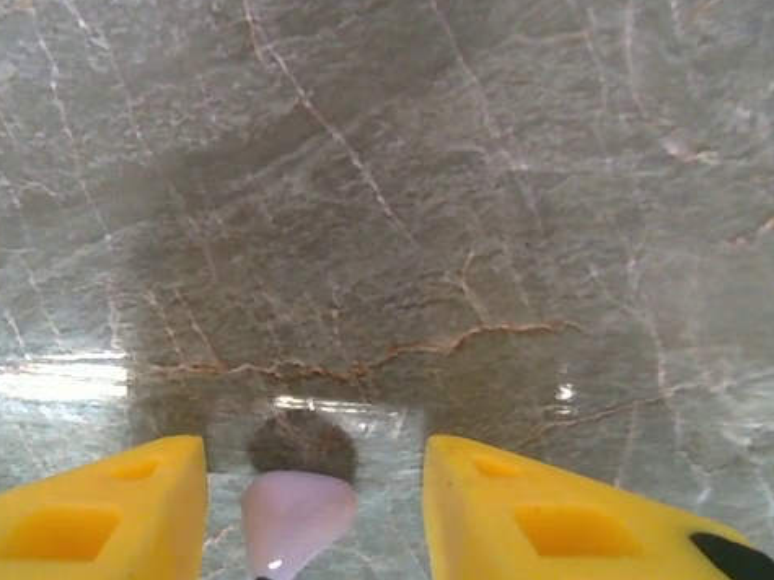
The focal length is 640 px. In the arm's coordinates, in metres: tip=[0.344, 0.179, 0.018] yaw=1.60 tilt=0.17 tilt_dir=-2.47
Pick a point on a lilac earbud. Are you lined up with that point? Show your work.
Lilac earbud: pixel (297, 514)
Going straight down, the gripper lands at: (315, 463)
Error right in the image ≈ -0.002 m
Error up in the image ≈ -0.005 m
Image right, in the arm's axes = (cos(yaw), sin(yaw)) = (cos(1.60), sin(1.60)) = (-0.029, 1.000)
Image up, in the arm's axes = (-sin(yaw), cos(yaw)) = (-1.000, -0.029)
Move = error right × image right + error up × image up = -0.002 × (-0.029, 1.000) + (-0.005) × (-1.000, -0.029) = (0.005, -0.002) m
Target = tip + move = (0.344, 0.179) + (0.005, -0.002) = (0.349, 0.177) m
Distance to move = √(0.005² + (-0.002)²) = 0.005 m
Lined up (within 0.02 m)? 0.005 < 0.02, so yes
